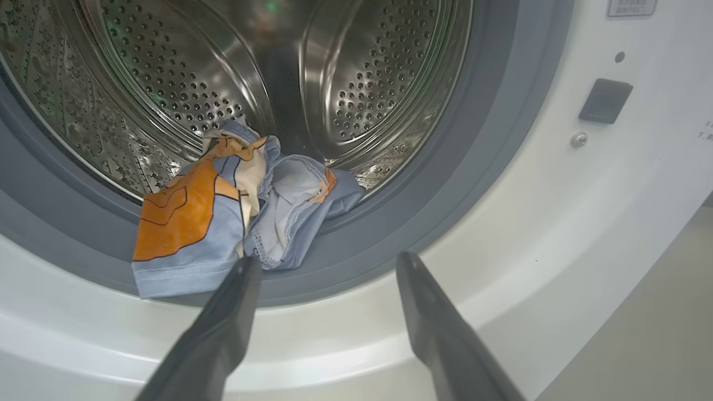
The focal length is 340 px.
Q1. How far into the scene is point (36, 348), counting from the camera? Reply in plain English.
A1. The scene depth at point (36, 348) is 7.9 in.

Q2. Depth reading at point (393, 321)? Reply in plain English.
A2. Seen from the camera, point (393, 321) lies at a depth of 10.0 in.

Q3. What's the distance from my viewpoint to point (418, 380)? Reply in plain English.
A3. Along the camera's viewing axis, point (418, 380) is 10.8 in out.

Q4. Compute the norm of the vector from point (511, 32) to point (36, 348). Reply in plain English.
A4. distance from point (511, 32) to point (36, 348) is roughly 13.1 in

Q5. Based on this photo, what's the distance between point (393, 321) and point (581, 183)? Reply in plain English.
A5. Straight-line distance, point (393, 321) to point (581, 183): 6.0 in.

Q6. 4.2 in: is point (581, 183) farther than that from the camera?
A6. yes

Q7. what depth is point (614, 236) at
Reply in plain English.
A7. The distance from the camera to point (614, 236) is 8.3 in.

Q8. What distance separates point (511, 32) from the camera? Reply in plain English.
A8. The depth of point (511, 32) is 6.2 in.

